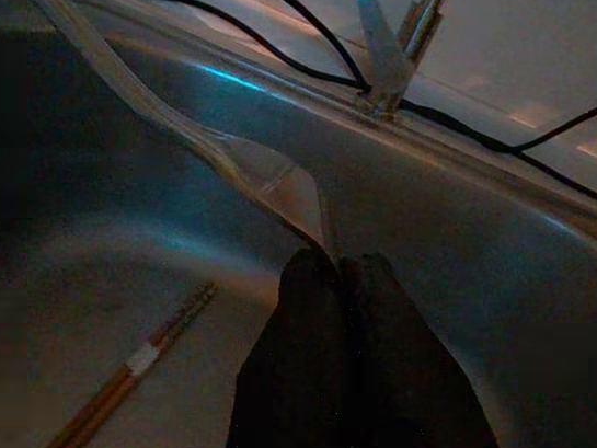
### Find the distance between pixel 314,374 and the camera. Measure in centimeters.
About 6 cm

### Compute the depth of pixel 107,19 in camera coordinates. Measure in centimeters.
About 31 cm

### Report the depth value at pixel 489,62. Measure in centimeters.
About 34 cm

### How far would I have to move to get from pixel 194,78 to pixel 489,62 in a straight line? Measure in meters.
About 0.22 m

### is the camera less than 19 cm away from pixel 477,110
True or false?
False

